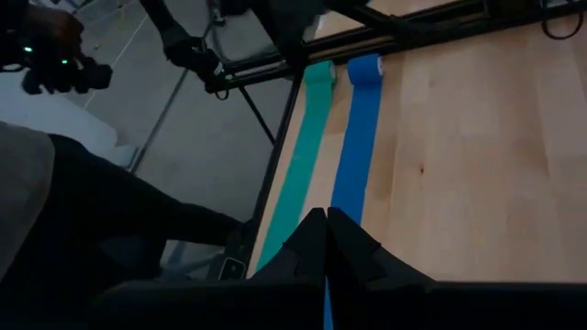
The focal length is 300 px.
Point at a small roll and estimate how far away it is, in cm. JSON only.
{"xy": [363, 67], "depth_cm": 51.5}
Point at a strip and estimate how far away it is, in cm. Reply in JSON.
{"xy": [318, 76], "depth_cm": 54.8}
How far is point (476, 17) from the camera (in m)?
0.475
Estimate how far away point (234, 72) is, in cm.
72.5
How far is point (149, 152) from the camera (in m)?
2.207
